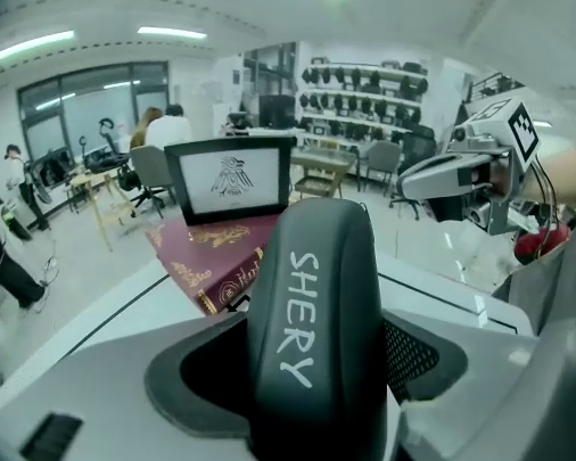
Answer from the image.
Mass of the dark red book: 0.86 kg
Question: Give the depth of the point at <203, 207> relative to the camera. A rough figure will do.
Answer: From where the picture was taken, the point at <203, 207> is about 0.23 metres away.

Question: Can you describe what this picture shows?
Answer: A wide-angle view of a bright workshop or lab, with a framed drawing and a dark red book on a white table in front of the camera, people in the background, and another gripper-like device at the right.

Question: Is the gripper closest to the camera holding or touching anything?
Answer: Nothing clearly visible

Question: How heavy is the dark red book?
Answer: The dark red book has a mass of 0.86 kg.

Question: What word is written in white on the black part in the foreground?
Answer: SHERY

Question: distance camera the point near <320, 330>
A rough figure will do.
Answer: The image puts the point near <320, 330> at a depth of 0.08 metres.

